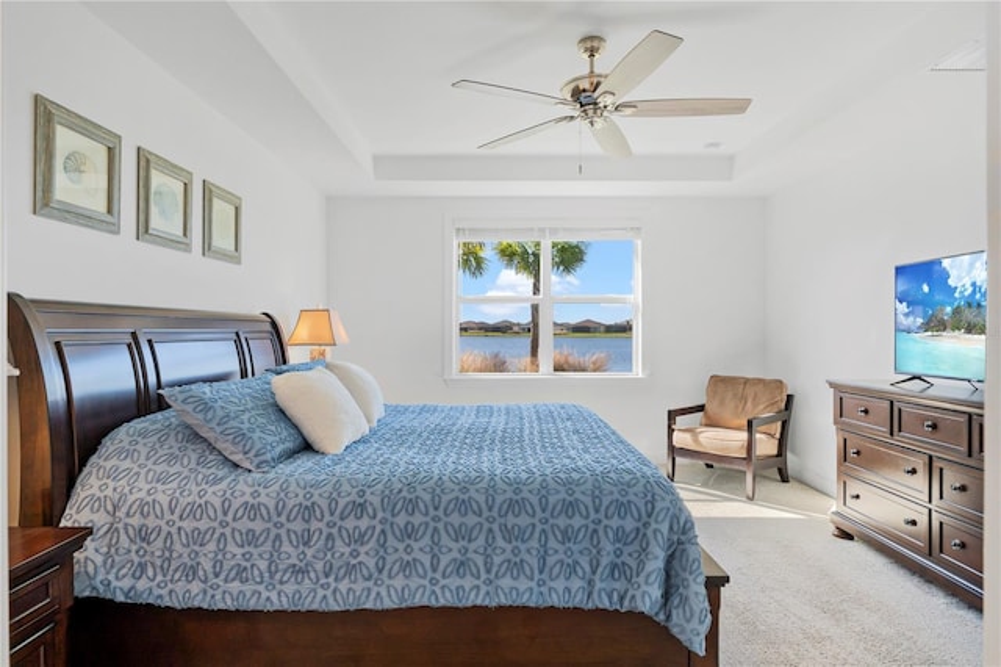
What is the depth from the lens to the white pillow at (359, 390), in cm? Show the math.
Edges: (328, 361), (376, 426)
Real size across the line of sight ≈ 40.0 cm
Size in pixels = √((376 - 328)² + (426 - 361)²) = 81 px
Focal length ≈ 590 px
Depth = focal length × real size / size in pixels = 590 × 40.0 / 81 = 291.4 cm
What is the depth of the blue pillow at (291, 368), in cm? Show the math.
Edges: (264, 372), (326, 362)
Real size across the line of sight ≈ 32.0 cm
Size in pixels = √((326 - 264)² + (372 - 362)²) = 63 px
Depth = focal length × real size / size in pixels = 590 × 32.0 / 63 = 299.7 cm
